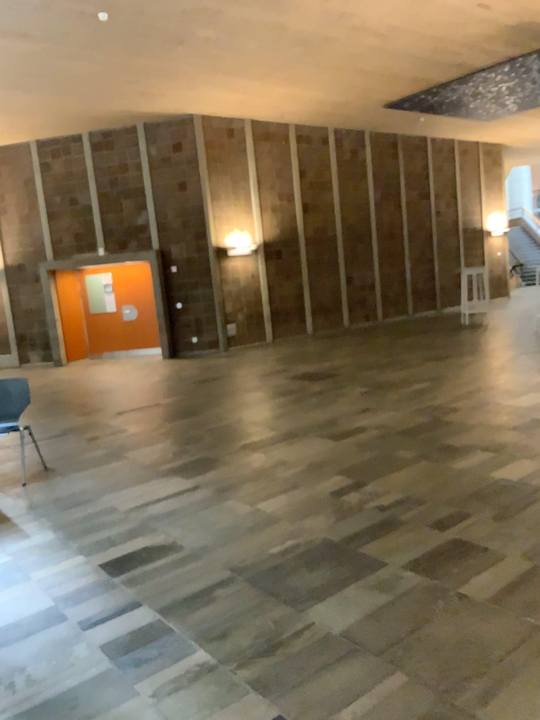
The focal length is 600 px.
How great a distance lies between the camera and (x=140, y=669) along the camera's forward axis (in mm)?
2350

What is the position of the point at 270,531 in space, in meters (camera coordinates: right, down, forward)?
(-0.01, 1.01, 3.49)

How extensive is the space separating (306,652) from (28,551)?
6.42 ft

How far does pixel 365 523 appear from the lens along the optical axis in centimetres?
348

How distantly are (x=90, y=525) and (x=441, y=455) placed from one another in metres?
2.54

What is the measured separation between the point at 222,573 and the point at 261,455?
1.91 metres

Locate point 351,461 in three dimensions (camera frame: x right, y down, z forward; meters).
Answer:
(0.61, 0.79, 4.59)

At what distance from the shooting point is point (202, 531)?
11.7 feet

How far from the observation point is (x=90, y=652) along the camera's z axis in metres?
2.48

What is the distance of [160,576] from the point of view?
3.07 m

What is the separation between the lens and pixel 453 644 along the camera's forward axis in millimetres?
2326

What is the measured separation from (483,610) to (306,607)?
2.46 ft

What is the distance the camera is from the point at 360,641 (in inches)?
94.3

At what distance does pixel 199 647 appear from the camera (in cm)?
245

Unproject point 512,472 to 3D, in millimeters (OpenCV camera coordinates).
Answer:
(1605, 764, 4020)

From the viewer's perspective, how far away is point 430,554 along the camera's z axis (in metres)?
3.04
